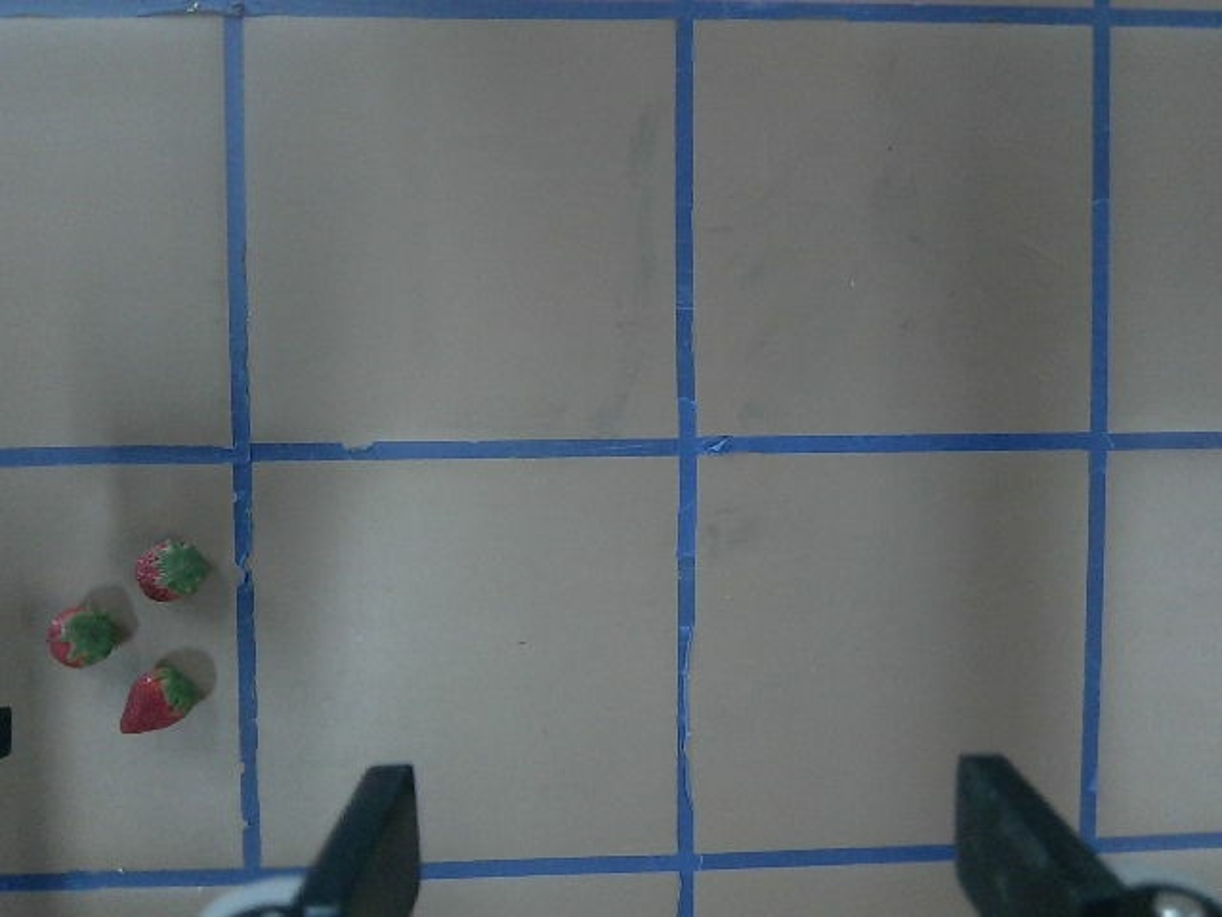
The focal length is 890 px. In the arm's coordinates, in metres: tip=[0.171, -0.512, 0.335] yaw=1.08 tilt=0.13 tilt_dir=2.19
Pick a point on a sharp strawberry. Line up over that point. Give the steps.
Sharp strawberry: at (83, 635)
Spot straight below the gripper: (608, 573)
Offset right in the image: about -0.274 m
Offset up in the image: about -0.023 m
Image right, in the arm's axes = (cos(yaw), sin(yaw)) = (cos(1.08), sin(1.08)) = (0.471, 0.882)
Image up, in the arm's axes = (-sin(yaw), cos(yaw)) = (-0.882, 0.471)
Move = offset right * image right + offset up * image up = -0.274 * (0.471, 0.882) + (-0.023) * (-0.882, 0.471) = (-0.109, -0.253) m
New position = tip + move = (0.171, -0.512) + (-0.109, -0.253) = (0.062, -0.765) m
Distance to move = sqrt((-0.109)^2 + (-0.253)^2) = 0.275 m
Lined up already (within 0.02 m)? 0.275 >= 0.02, so no
